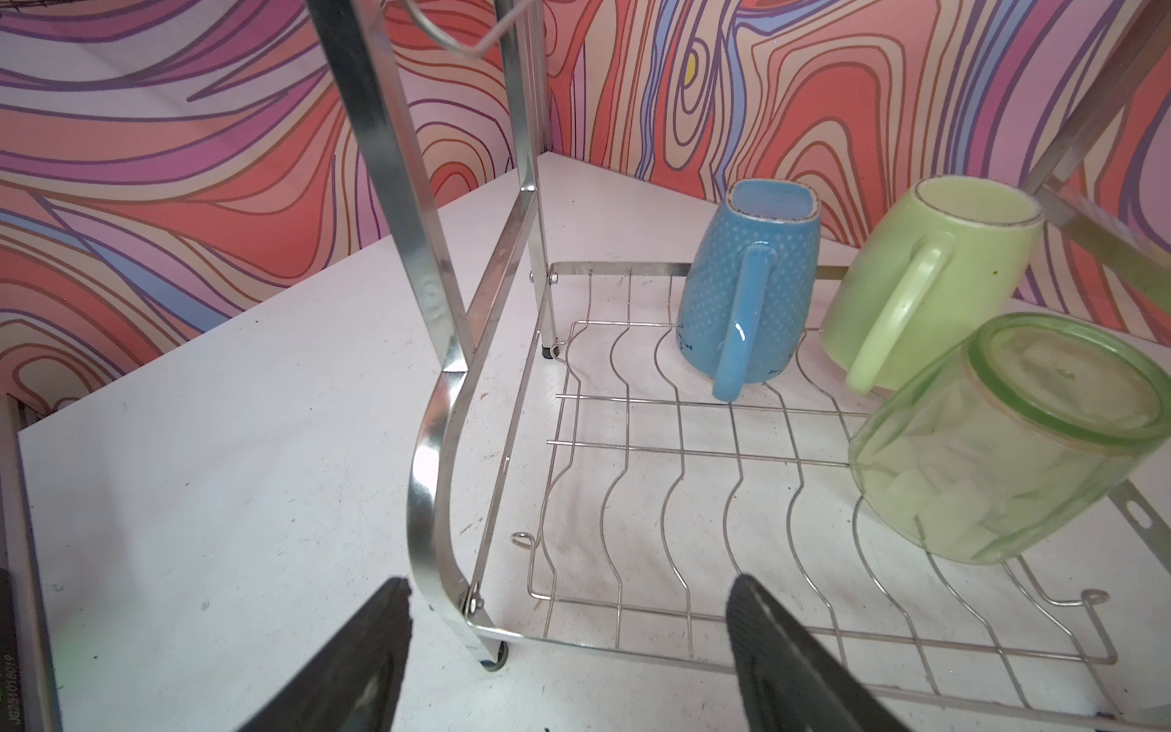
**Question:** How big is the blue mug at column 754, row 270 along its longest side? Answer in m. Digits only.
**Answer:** 0.129

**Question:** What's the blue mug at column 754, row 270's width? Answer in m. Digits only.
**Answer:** 0.074

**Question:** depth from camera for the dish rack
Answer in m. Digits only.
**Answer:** 0.286

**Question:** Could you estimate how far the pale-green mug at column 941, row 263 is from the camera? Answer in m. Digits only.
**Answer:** 0.213

